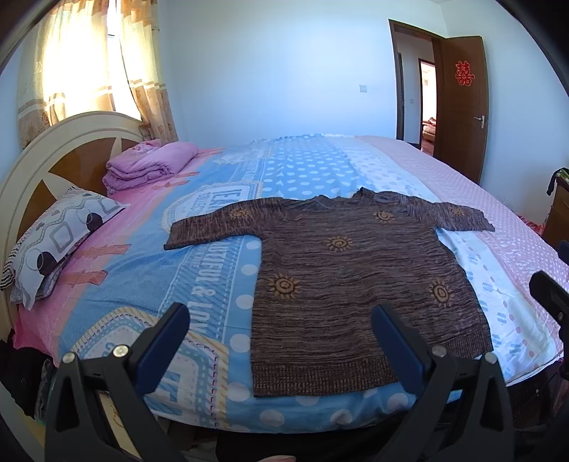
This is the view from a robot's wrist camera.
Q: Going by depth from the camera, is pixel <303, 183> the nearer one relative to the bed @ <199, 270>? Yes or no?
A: no
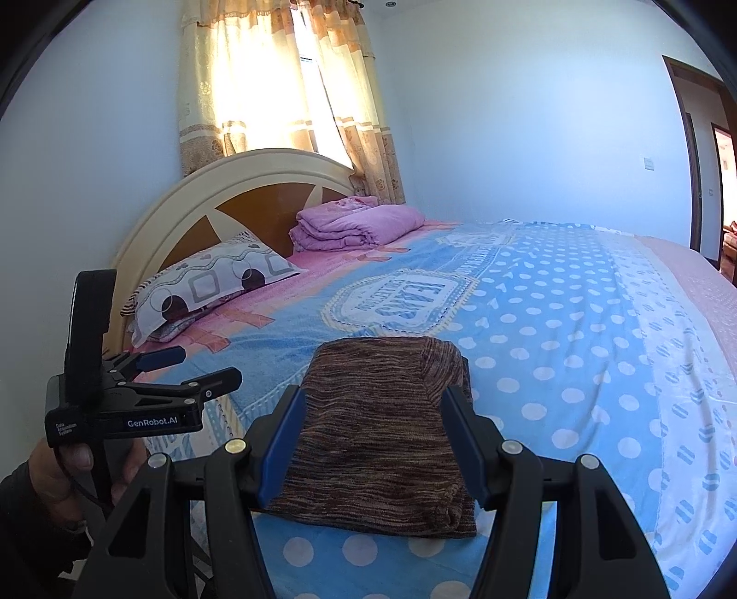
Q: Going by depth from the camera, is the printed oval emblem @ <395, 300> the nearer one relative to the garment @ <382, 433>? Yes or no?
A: no
